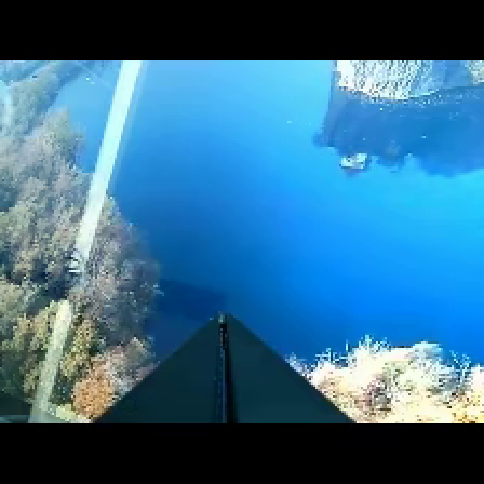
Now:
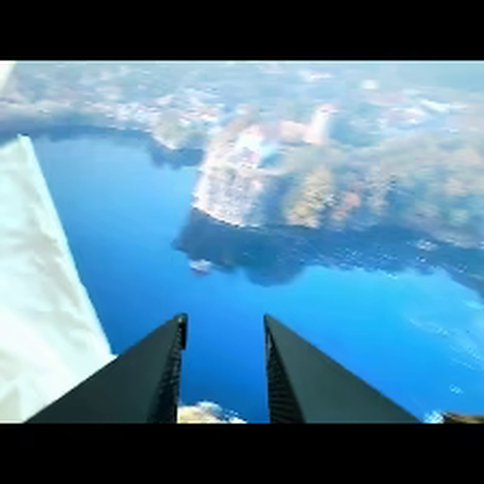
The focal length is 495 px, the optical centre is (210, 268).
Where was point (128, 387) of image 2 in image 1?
on the gripper
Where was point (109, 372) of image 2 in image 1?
on the gripper
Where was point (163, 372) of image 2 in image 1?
on the gripper
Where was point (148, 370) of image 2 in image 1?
on the gripper
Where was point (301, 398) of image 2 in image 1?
on the gripper
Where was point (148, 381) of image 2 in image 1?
on the gripper
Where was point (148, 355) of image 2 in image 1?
on the gripper
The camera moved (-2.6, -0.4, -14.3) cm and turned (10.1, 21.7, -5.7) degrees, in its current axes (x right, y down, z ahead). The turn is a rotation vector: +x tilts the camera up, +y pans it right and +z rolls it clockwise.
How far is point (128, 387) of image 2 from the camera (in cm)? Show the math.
Same point in image 1: it moves with the camera, so can't triangulate
Depth by eye: about 11.2 cm
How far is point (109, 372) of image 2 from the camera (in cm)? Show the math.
Same point in image 1: it moves with the camera, so can't triangulate
Depth by eye: about 11.9 cm
